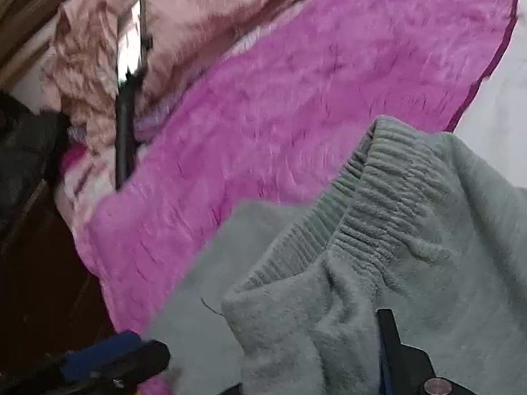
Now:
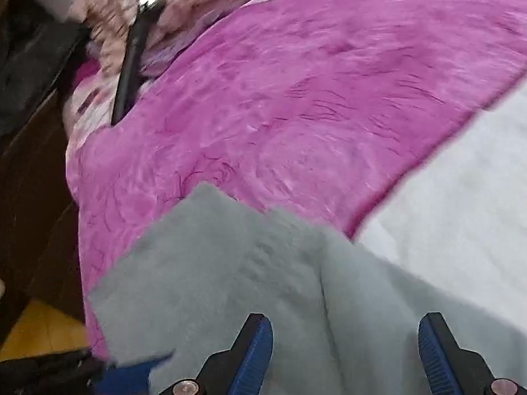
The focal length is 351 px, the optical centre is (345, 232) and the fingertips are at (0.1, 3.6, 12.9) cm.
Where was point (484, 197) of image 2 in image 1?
[514, 139]
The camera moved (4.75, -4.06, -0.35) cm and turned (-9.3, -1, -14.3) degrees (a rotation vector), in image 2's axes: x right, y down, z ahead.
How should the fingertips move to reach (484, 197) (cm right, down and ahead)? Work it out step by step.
Same point in image 1: (514, 139)
Lens distortion: too large to triangulate
Depth ≈ 18.9 cm
Right of the camera ≈ 7.9 cm
Down from the camera ≈ -2.0 cm
From the fingertips = (right, down, depth) - fingertips = (7.9, -2.0, 18.9) - (0.1, 3.6, 12.9) = (7.8, -5.6, 6.0) cm
Would closing now pinch that exact spot? no
